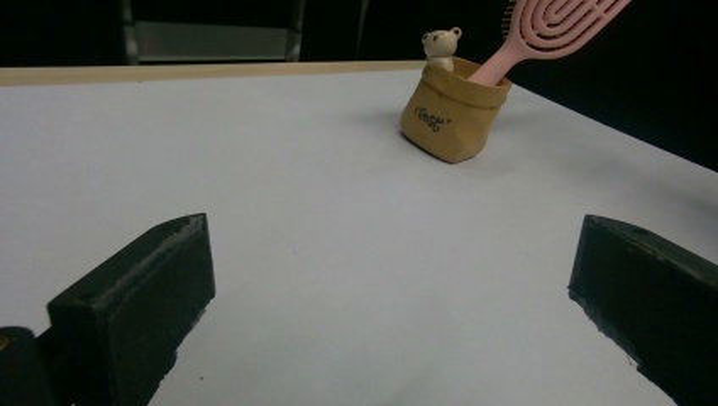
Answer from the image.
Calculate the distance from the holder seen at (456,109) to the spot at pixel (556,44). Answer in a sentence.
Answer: A straight line from the holder seen at (456,109) to the spot at pixel (556,44) would be 0.097 m long.
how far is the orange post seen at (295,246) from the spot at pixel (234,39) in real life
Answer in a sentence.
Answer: I can't tell, because I don't see any orange post.
